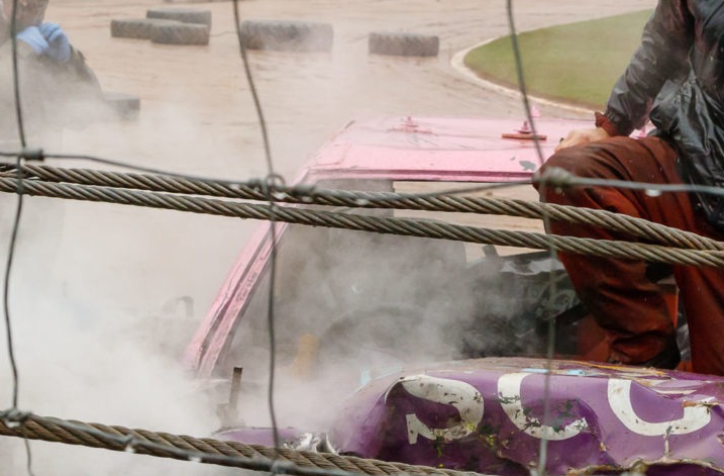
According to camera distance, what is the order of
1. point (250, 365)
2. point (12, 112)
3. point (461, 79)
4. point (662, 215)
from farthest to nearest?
point (461, 79), point (12, 112), point (250, 365), point (662, 215)

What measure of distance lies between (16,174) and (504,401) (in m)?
1.03

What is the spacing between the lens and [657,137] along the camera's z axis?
146 inches

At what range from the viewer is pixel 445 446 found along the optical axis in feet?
9.14

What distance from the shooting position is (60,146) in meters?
8.04

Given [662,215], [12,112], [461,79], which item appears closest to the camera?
[662,215]

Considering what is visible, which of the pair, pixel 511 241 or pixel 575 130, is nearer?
pixel 511 241

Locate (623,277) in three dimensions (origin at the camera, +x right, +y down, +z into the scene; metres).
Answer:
(0.65, 0.10, 3.40)

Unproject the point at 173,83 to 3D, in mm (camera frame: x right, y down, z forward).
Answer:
(-2288, -1876, 17006)

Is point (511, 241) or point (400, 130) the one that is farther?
point (400, 130)

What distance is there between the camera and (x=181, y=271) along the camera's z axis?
8.16m

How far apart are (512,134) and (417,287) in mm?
650

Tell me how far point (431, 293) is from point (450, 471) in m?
2.03

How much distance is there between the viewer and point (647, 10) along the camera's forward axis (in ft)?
98.8

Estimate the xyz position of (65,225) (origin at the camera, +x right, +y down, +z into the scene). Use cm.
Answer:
(-191, -8, 906)

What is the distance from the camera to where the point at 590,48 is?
2330 cm

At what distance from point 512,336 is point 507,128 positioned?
0.90 m

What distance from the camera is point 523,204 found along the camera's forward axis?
2347 millimetres

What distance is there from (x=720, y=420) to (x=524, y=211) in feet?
2.10

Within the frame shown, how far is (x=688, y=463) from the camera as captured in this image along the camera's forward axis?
261 cm

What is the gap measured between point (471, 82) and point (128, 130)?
653cm

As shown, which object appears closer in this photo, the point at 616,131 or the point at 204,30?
the point at 616,131

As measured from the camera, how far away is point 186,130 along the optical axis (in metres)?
13.6
